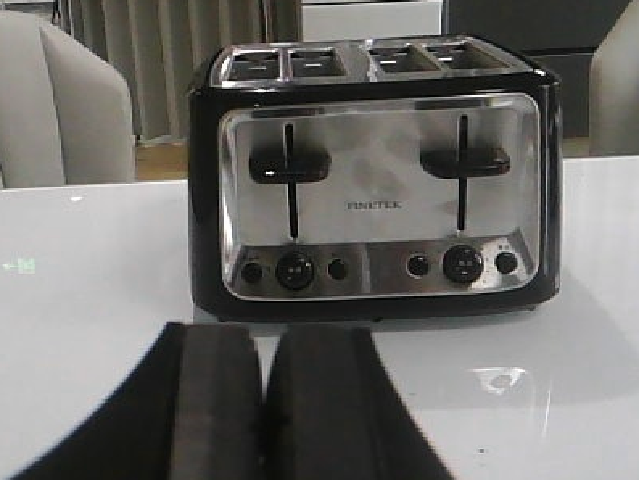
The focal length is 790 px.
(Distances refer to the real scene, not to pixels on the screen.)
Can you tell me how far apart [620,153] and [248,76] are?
4.347ft

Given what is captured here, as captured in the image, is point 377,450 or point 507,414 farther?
point 507,414

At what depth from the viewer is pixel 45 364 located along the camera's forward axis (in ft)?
1.75

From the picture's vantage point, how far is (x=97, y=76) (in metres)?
1.60

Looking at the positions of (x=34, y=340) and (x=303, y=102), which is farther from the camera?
(x=34, y=340)

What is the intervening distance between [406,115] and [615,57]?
4.208 ft

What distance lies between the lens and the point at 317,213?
543 mm

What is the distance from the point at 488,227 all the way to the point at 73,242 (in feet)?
1.34

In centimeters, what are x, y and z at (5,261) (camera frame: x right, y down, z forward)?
(-28.7, 2.0, 71.0)

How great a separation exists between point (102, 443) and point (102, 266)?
0.63m

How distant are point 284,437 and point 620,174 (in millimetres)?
881

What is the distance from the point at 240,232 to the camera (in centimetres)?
54.7

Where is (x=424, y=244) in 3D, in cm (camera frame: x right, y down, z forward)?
(7.2, 0.3, 55.5)

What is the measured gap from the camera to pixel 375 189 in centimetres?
53.8

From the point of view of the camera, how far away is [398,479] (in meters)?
0.08

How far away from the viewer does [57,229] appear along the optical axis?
2.587ft

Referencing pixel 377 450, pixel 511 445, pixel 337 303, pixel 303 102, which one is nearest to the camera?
pixel 377 450

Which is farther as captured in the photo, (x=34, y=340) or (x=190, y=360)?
(x=34, y=340)

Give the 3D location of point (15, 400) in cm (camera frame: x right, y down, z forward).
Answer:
(-19.2, 10.1, 49.4)

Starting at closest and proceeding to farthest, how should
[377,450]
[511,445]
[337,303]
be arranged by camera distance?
1. [377,450]
2. [511,445]
3. [337,303]

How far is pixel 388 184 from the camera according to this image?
53.8cm

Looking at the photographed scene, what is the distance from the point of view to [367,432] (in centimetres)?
9.0
